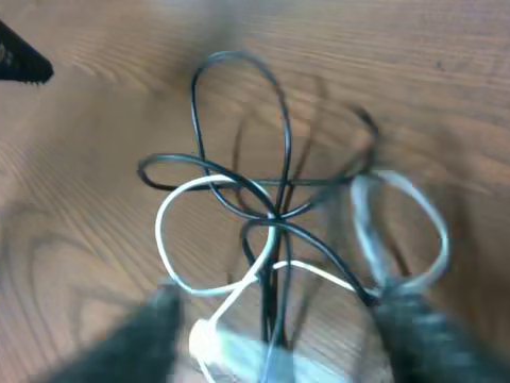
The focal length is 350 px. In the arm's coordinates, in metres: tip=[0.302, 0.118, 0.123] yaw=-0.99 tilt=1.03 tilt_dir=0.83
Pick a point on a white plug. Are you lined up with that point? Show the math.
White plug: at (223, 346)
Spot straight below the gripper: (360, 360)
Error right in the image ≈ -0.092 m
Error up in the image ≈ 0.011 m
Image right, in the arm's axes = (cos(yaw), sin(yaw)) = (cos(-0.99), sin(-0.99)) = (0.549, -0.836)
Image up, in the arm's axes = (-sin(yaw), cos(yaw)) = (0.836, 0.549)
Move = error right × image right + error up × image up = -0.092 × (0.549, -0.836) + 0.011 × (0.836, 0.549) = (-0.041, 0.083) m
Target = tip + move = (0.302, 0.118) + (-0.041, 0.083) = (0.261, 0.201) m
Length of the move = √((-0.041)² + 0.083²) = 0.093 m
Lined up (within 0.02 m)? 0.093 ≥ 0.02, so no
